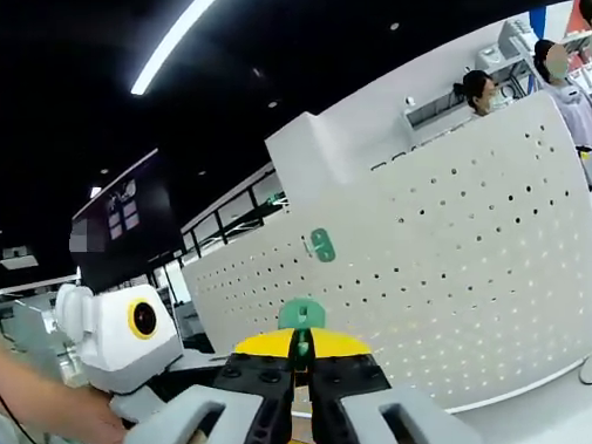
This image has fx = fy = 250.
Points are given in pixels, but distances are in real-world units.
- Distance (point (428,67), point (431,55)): 0.18 m
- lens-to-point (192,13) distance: 1.01 m
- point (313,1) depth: 1.52 m
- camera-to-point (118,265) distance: 0.69 m
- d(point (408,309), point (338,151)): 2.81 m
